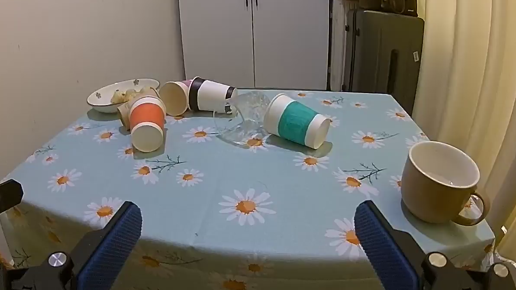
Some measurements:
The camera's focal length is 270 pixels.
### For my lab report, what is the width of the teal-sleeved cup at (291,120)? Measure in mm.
About 61 millimeters across.

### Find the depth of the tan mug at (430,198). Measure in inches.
9.0 inches.

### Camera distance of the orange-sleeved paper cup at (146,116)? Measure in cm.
About 42.8 centimeters.

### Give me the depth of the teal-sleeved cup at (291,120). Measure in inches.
Maybe 16.2 inches.

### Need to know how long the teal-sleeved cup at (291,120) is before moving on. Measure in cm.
Probably 10.4 centimeters.

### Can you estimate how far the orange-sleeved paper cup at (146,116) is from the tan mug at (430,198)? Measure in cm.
approx 42.8 centimeters

